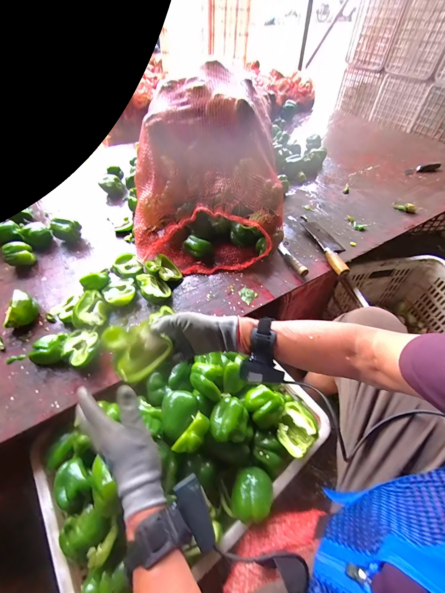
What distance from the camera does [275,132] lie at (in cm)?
126.0

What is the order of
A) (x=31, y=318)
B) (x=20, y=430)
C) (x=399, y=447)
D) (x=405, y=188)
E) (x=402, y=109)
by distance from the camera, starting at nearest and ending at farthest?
(x=399, y=447)
(x=20, y=430)
(x=31, y=318)
(x=405, y=188)
(x=402, y=109)

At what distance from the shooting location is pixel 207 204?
69.6cm

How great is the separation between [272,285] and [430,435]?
0.42 metres

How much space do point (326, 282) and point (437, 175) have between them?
0.65 meters

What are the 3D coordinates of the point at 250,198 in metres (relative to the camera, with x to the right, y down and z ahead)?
(0.076, -0.265, 0.680)

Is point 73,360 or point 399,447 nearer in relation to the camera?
point 399,447

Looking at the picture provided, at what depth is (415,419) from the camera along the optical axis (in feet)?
1.26

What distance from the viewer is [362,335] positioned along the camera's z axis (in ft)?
1.12

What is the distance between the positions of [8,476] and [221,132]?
112.0cm

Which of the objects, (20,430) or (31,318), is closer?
(20,430)

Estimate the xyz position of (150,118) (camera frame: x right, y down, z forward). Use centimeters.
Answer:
(-19.6, -48.2, 68.2)

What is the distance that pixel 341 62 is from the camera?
1948mm

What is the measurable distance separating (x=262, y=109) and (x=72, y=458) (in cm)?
104.4

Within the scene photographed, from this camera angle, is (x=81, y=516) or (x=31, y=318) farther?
(x=31, y=318)

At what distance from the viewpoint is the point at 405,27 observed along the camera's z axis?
1.52 meters

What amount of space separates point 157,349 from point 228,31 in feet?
5.12

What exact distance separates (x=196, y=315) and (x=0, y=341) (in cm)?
49.1

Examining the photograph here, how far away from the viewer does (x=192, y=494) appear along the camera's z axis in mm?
300

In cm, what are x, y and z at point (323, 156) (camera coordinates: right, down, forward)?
(43.4, -59.9, 107.8)

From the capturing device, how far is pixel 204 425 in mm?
462

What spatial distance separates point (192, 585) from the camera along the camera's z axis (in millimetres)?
255

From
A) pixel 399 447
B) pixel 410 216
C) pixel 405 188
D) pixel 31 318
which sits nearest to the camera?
pixel 399 447
